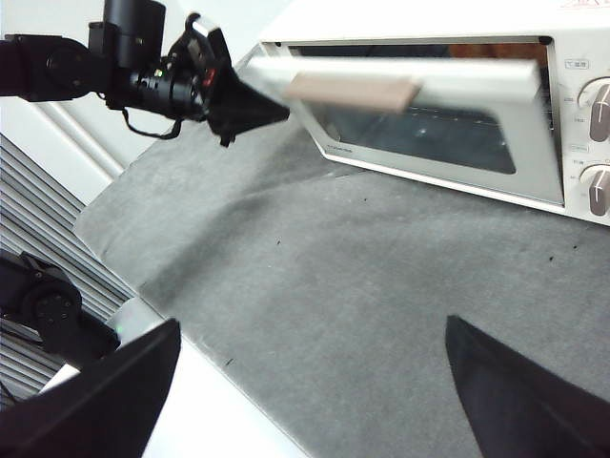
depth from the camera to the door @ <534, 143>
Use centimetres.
Maybe 33.6 centimetres.
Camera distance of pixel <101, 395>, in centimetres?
Looks like 8.4 centimetres.
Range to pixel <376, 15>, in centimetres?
The camera is 36.5 centimetres from pixel <376, 15>.
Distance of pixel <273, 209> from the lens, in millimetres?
It's about 594 millimetres away.
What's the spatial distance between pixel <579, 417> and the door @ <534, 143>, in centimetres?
roughly 30.9 centimetres
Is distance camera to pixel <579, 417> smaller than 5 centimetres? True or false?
False.
